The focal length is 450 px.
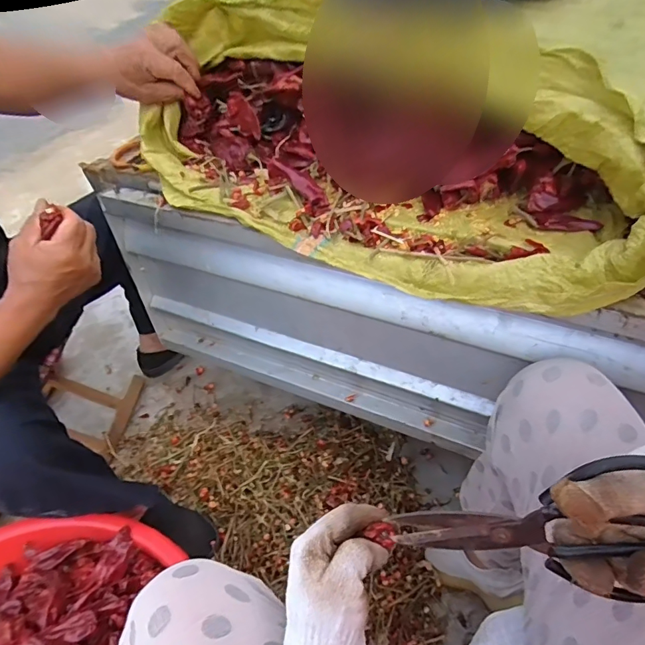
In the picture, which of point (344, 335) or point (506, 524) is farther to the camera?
point (344, 335)

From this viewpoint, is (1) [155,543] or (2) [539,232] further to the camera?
(1) [155,543]

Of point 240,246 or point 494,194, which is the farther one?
point 240,246

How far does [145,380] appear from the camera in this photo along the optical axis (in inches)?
44.04

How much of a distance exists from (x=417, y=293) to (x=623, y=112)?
9.38 inches

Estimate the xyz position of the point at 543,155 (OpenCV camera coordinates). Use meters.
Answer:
(0.239, -0.176, 0.491)

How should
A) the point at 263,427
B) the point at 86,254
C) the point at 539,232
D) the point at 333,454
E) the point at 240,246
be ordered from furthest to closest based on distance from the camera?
1. the point at 263,427
2. the point at 333,454
3. the point at 240,246
4. the point at 86,254
5. the point at 539,232

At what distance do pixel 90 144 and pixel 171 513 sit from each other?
174.7 cm

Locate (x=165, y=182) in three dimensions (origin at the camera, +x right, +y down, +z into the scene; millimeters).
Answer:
(-208, -181, 643)

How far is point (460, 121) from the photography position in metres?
0.635

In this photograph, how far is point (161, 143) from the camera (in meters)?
0.671

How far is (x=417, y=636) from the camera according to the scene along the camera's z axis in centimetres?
66.1

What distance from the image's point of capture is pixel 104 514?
2.174 feet

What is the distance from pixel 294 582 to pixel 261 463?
587mm

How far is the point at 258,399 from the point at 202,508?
0.278 m

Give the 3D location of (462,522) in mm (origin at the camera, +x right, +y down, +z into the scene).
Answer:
(93, 134, 279)

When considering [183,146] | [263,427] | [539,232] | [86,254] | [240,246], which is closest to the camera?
[539,232]

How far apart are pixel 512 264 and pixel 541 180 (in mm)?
124

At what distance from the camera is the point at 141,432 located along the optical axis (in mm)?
1022

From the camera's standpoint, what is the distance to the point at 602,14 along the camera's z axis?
0.547 m

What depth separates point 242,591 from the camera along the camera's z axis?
1.123 feet

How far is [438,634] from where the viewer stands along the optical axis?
65.4cm

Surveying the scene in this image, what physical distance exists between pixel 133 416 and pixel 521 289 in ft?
3.013
